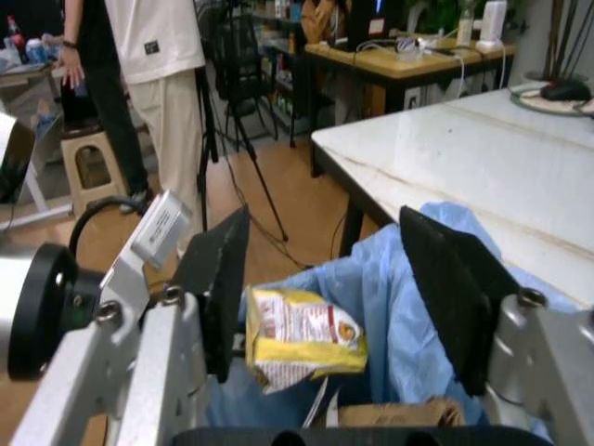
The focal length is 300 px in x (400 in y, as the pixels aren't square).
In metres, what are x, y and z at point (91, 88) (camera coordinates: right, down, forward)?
(-1.316, -0.667, 1.925)

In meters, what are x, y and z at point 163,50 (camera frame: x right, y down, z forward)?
(-0.481, -0.484, 1.099)

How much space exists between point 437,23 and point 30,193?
347.8cm

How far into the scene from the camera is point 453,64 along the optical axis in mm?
1398

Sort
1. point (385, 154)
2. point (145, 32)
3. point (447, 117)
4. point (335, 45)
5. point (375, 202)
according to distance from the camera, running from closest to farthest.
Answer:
1. point (375, 202)
2. point (385, 154)
3. point (447, 117)
4. point (145, 32)
5. point (335, 45)

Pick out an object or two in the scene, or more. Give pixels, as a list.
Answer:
- yellow wrapper [303,335]

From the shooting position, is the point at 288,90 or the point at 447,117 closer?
the point at 447,117

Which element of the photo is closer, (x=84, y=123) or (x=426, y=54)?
(x=426, y=54)

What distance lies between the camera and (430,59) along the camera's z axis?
142.7 centimetres

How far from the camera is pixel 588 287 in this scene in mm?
334

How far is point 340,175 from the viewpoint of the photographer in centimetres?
62.3

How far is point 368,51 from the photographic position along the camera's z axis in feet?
5.429

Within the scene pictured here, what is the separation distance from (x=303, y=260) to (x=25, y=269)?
5.079 feet

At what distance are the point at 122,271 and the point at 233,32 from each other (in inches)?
156.14

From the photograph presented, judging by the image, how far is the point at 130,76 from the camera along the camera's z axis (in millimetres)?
1117

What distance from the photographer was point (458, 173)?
0.544 metres

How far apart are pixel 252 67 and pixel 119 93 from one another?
180.6cm

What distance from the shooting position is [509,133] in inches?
25.99
